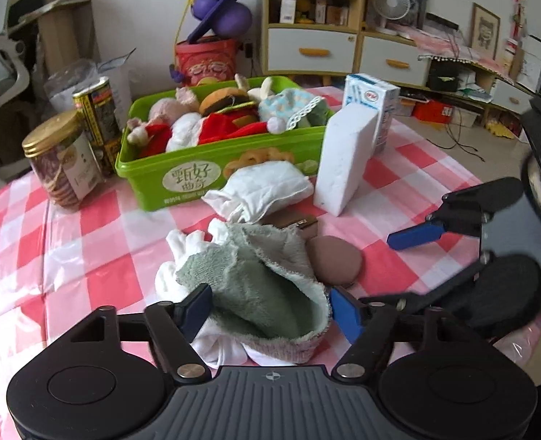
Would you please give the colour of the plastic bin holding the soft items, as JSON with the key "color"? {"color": "green"}
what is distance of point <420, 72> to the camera 993mm
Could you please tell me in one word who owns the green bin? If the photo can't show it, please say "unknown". Unknown
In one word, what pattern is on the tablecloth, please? Checkered
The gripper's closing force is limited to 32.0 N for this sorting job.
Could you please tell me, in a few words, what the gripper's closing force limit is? 32.0 N
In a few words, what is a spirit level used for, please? Checking surfaces are level
